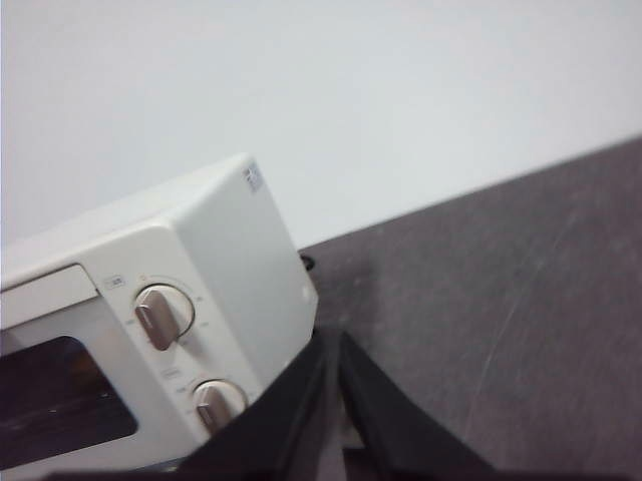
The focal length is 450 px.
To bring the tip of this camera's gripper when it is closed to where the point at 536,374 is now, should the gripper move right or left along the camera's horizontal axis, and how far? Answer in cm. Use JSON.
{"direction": "right", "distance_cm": 14.5}

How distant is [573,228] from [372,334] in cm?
24.0

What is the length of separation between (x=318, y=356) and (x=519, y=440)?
0.23m

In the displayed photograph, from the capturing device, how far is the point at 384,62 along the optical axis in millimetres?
628

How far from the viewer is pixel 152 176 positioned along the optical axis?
723 millimetres

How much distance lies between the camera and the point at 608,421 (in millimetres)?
267

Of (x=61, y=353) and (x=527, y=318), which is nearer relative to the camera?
(x=61, y=353)

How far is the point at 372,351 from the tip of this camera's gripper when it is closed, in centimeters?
30.8

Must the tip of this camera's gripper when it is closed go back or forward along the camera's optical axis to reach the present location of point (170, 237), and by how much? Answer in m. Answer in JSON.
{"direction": "forward", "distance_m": 0.133}

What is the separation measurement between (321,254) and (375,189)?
0.428ft

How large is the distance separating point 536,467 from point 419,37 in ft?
1.76

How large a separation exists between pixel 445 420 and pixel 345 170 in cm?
44.6

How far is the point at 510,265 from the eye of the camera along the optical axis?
462 mm

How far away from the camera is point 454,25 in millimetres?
604

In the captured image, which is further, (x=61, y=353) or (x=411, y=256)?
(x=411, y=256)

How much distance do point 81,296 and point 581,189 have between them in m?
0.54

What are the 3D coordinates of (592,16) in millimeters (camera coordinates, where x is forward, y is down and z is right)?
(586, -289, 341)

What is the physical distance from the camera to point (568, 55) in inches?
23.83

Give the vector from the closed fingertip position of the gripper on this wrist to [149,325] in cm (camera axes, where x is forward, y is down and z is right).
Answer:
(13.5, 1.9, -10.3)

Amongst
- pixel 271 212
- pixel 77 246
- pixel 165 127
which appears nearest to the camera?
pixel 77 246

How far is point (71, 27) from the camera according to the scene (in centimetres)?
64.5

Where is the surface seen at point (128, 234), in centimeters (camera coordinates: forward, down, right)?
(25.9, -0.2, -11.4)

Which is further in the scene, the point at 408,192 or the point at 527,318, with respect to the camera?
the point at 408,192

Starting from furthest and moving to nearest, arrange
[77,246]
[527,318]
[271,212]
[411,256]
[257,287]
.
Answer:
[411,256], [271,212], [527,318], [257,287], [77,246]

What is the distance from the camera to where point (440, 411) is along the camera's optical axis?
32.4 cm

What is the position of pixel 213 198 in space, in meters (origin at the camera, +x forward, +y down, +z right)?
(0.316, -0.028, -0.081)

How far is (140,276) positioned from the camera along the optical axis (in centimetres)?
26.7
